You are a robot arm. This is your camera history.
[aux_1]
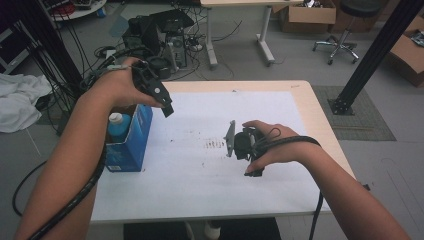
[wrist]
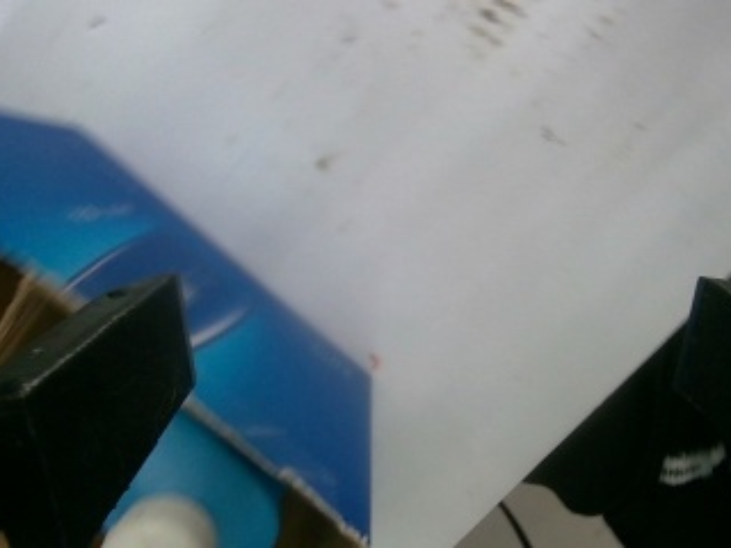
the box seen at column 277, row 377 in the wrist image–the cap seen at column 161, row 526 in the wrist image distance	8.8cm.
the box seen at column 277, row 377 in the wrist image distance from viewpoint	23.3cm.
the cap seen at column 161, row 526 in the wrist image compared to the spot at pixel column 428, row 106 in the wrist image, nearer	The cap seen at column 161, row 526 in the wrist image.
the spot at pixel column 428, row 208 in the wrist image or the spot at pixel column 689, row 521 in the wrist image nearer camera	The spot at pixel column 428, row 208 in the wrist image.
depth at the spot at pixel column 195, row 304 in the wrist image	23.0cm.
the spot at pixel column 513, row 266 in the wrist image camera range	32.6cm.
